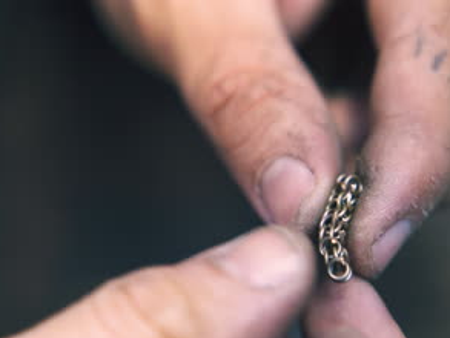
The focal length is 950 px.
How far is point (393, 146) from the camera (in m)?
0.171
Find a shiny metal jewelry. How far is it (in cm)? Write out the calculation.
Location: (338, 226)
Edges: (332, 278), (346, 175)
Size in pixels = √((346 − 332)² + (278 − 175)²) = 104 px
Physical size ≈ 1.8 cm
Depth = focal length × physical size ÷ size in pixels = 950 × 1.8 ÷ 104 = 16.4 cm
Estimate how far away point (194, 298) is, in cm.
13.5
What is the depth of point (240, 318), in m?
0.135
